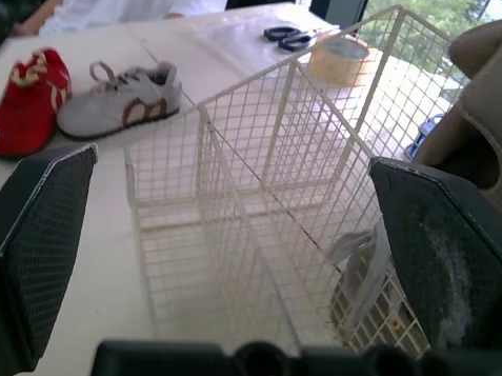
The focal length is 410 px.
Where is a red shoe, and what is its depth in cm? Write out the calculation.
Location: (21, 125)
Opposite edges: (5, 93), (55, 117)
Apparent size = sqrt((55 - 5)^2 + (117 - 93)^2) = 55 px
Real size: about 6.2 cm
Depth = focal length * real size / apparent size = 410 * 6.2 / 55 = 46.2 cm
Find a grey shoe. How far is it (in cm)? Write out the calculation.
Location: (136, 97)
Opposite edges: (59, 112), (177, 76)
Apparent size = sqrt((177 - 59)^2 + (112 - 76)^2) = 123 px
Real size: about 15.0 cm
Depth = focal length * real size / apparent size = 410 * 15.0 / 123 = 50.0 cm
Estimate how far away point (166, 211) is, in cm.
41.1
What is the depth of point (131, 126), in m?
0.514
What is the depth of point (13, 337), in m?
0.064
